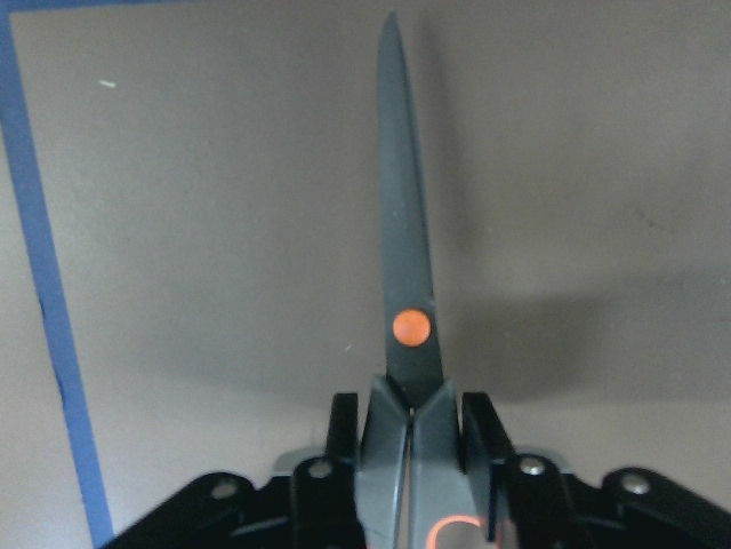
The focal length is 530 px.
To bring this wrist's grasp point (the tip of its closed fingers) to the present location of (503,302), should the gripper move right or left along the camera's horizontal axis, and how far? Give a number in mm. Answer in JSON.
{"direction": "right", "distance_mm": 30}

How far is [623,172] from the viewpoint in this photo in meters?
0.155

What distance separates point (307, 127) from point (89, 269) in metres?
0.091

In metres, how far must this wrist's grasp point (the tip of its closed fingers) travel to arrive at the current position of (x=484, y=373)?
0.039

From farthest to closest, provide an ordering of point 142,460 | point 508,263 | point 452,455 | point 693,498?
point 142,460 → point 508,263 → point 452,455 → point 693,498

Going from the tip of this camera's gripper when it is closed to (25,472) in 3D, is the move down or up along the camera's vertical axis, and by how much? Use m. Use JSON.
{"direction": "down", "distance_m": 0.020}

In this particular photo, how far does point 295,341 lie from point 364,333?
2.4cm

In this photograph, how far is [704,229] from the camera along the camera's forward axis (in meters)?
0.156

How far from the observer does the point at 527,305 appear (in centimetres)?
16.8

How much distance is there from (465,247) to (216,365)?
9.5 centimetres

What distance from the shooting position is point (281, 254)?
0.173 meters

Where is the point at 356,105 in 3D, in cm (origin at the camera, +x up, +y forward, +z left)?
(5.1, 15.9, 0.4)

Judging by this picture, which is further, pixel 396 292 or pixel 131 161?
pixel 131 161

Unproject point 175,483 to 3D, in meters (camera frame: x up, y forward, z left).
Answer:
(-0.079, 0.198, 0.073)

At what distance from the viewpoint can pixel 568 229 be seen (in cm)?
16.1

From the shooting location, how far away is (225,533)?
0.326ft

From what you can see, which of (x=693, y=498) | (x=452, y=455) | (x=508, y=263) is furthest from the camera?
(x=508, y=263)

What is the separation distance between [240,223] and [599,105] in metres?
0.115

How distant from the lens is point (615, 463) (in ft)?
0.579

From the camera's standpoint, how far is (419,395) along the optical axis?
14.5 cm

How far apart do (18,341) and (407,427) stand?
0.149 m

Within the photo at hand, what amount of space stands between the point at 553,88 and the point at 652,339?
0.273 ft

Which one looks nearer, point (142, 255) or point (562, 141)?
point (562, 141)

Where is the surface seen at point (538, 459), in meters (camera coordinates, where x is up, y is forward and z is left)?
(-0.041, 0.116, -0.037)

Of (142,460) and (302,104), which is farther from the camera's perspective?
(142,460)

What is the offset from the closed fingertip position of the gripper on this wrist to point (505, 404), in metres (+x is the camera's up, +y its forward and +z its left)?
(0.015, 0.016, -0.033)

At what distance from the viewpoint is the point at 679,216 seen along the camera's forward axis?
157 mm
